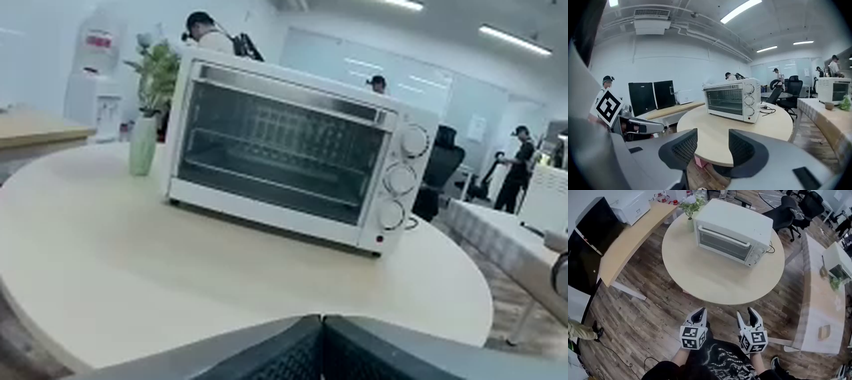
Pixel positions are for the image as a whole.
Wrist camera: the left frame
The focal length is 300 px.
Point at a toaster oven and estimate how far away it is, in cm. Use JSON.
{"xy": [286, 151], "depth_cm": 50.3}
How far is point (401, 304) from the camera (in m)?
0.422
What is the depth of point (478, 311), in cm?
44.8
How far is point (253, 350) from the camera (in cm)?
8.0
